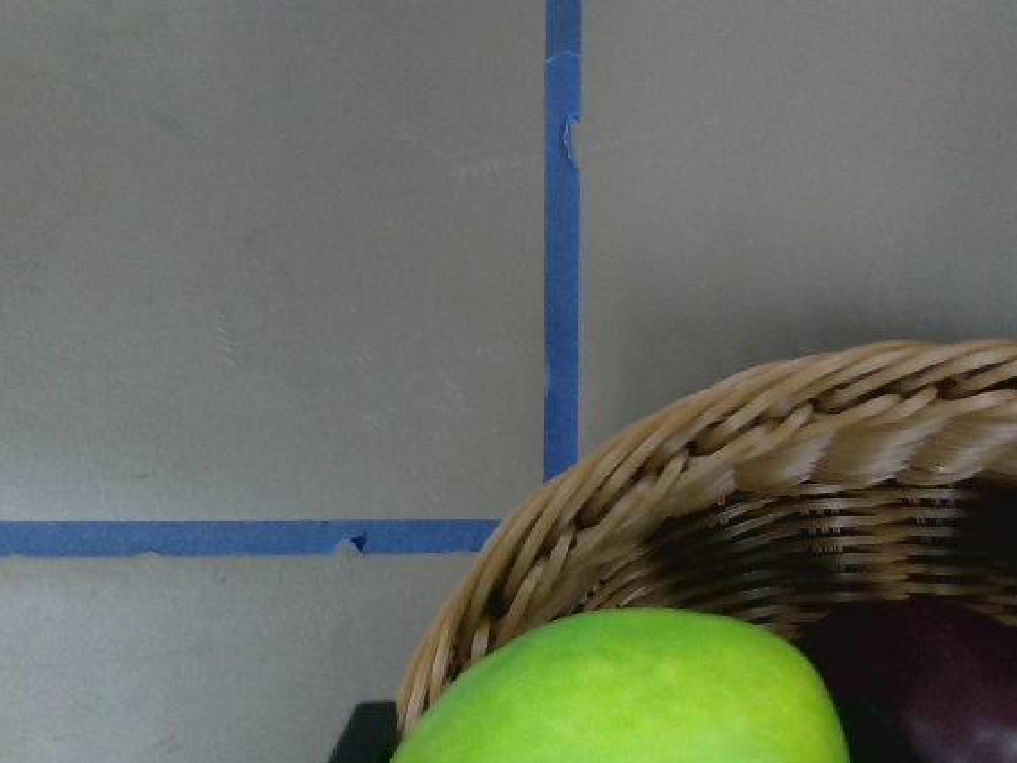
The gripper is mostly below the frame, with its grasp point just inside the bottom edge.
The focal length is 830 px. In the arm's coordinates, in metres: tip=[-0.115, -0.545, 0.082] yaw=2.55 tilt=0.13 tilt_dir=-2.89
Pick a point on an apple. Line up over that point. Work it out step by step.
Apple: pixel (620, 733)
Going straight down, the gripper lands at: (607, 729)
Error right in the image ≈ -0.003 m
Error up in the image ≈ 0.011 m
Image right, in the arm's axes = (cos(yaw), sin(yaw)) = (cos(2.55), sin(2.55)) = (-0.830, 0.558)
Image up, in the arm's axes = (-sin(yaw), cos(yaw)) = (-0.558, -0.830)
Move = error right × image right + error up × image up = -0.003 × (-0.830, 0.558) + 0.011 × (-0.558, -0.830) = (-0.004, -0.011) m
Goal = tip + move = (-0.115, -0.545) + (-0.004, -0.011) = (-0.119, -0.556) m
Distance to move = √((-0.004)² + (-0.011)²) = 0.012 m
Lined up before the move (within 0.02 m)? 0.012 < 0.02, so yes
